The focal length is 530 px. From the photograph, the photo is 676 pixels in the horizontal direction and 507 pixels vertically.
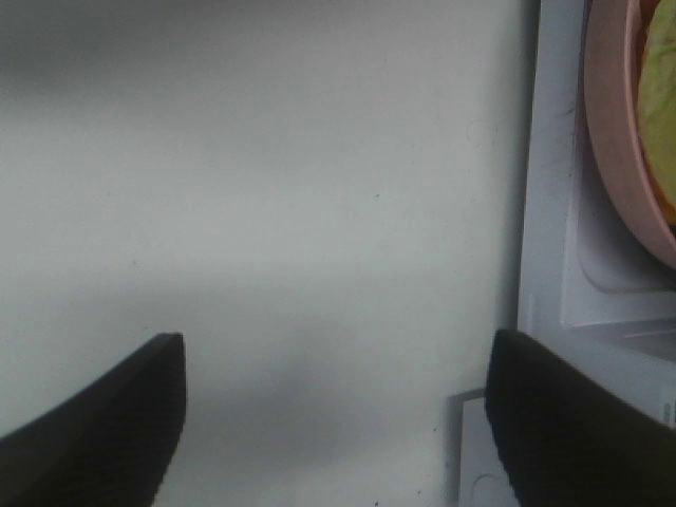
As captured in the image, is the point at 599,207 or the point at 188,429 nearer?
the point at 188,429

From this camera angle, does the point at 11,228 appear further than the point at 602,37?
No

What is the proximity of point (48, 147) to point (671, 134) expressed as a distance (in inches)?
10.27

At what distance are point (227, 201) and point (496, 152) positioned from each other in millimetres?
155

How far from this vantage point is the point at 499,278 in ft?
1.007

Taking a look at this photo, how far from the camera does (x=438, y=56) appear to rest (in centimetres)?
27.6

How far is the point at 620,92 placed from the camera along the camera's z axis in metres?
0.221

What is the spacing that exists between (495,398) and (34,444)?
0.291ft

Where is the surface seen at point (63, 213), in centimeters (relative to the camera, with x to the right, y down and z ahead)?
(-10.8, -0.7, 21.0)

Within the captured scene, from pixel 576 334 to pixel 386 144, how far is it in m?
0.125

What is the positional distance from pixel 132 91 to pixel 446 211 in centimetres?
16.6

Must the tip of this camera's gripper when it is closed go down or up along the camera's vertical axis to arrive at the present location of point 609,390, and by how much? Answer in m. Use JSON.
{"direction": "down", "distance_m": 0.030}

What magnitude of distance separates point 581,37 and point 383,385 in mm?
196

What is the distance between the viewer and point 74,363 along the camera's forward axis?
0.705ft

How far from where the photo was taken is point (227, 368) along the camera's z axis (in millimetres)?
242

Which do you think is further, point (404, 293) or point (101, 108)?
point (404, 293)

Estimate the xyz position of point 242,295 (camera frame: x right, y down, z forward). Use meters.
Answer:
(-0.044, 0.029, 0.243)

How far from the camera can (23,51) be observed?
0.199 meters

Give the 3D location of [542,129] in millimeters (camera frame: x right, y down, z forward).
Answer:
(103, -52, 268)

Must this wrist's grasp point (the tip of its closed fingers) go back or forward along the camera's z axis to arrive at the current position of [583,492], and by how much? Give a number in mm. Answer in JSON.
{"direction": "back", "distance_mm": 38}

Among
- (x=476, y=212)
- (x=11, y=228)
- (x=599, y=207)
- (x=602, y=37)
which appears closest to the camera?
(x=11, y=228)

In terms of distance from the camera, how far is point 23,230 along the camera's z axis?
8.04 inches

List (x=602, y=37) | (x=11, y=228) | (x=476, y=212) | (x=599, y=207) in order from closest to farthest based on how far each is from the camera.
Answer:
(x=11, y=228), (x=602, y=37), (x=599, y=207), (x=476, y=212)

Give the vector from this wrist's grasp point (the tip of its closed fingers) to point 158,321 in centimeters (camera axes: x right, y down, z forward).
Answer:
(-7.7, 0.7, 10.7)

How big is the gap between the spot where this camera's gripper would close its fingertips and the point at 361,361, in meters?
0.157

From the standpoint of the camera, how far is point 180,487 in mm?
237

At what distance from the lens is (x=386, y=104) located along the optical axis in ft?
0.872
